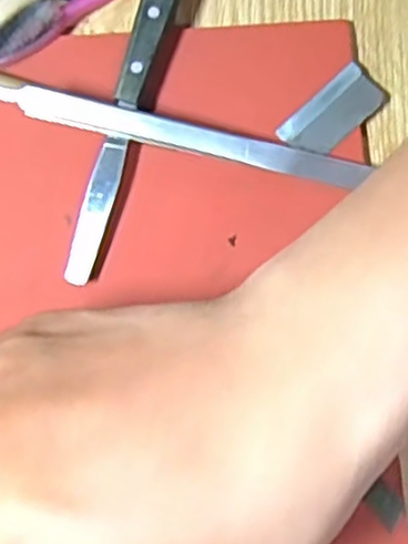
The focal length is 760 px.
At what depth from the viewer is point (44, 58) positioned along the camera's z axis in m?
0.273

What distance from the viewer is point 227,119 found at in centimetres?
26.5

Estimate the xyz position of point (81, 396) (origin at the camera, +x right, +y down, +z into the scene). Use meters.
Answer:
(-0.027, 0.027, 0.178)

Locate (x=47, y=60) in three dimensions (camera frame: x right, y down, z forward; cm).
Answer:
(-5.7, -7.7, 27.2)

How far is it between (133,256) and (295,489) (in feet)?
0.357

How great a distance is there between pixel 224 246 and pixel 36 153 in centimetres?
7.5

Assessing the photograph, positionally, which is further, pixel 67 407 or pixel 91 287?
pixel 91 287

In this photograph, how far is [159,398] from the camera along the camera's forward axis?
17.7 centimetres

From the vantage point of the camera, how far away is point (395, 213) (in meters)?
0.192

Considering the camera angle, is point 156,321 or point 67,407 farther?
point 156,321

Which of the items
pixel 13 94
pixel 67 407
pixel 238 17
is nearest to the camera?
pixel 67 407

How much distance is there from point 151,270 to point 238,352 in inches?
3.17

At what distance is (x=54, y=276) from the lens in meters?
0.260

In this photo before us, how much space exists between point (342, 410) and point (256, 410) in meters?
0.019

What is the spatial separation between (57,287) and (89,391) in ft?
0.284

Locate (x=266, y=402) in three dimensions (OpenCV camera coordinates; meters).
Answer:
(0.014, 0.029, 0.176)

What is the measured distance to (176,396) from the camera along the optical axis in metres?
0.178

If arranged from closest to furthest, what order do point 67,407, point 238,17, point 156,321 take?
point 67,407, point 156,321, point 238,17

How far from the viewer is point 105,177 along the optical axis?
255 millimetres

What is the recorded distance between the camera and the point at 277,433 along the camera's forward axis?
17.4cm

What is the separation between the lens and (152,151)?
0.256 metres

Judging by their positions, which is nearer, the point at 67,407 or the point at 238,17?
the point at 67,407

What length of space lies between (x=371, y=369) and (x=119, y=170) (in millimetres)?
118
